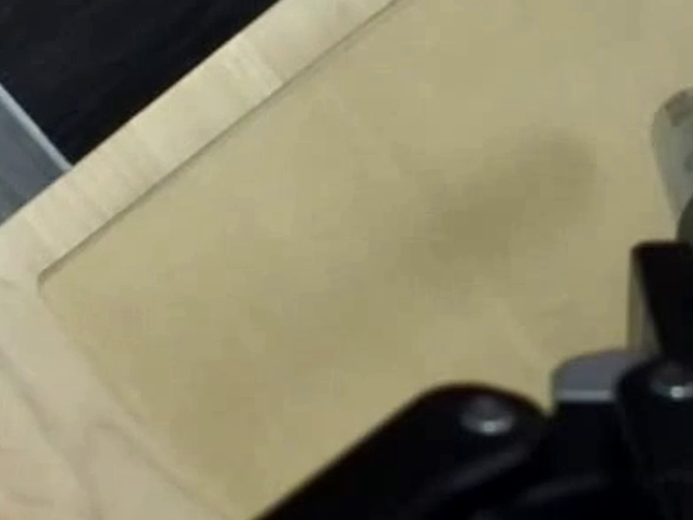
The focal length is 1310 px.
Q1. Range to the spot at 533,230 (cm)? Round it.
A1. 31 cm

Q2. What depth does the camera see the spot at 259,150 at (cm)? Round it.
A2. 30 cm

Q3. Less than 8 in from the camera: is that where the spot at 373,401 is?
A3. No

